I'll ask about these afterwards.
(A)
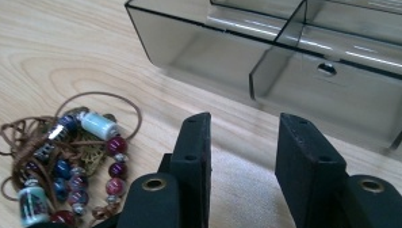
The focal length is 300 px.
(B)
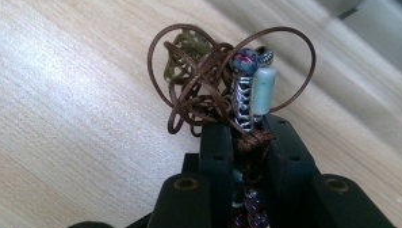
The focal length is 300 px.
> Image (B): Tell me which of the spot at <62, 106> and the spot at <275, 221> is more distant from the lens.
spot at <62, 106>
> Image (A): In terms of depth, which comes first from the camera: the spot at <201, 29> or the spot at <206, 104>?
spot at <201, 29>
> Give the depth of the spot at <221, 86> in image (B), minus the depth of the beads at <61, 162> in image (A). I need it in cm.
-3
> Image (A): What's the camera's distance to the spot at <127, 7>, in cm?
13
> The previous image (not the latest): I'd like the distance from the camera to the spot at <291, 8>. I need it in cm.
19
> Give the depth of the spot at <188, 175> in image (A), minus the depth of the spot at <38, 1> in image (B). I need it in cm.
-6
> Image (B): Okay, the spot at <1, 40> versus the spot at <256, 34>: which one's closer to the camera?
spot at <256, 34>
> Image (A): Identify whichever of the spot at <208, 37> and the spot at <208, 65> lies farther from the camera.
spot at <208, 65>
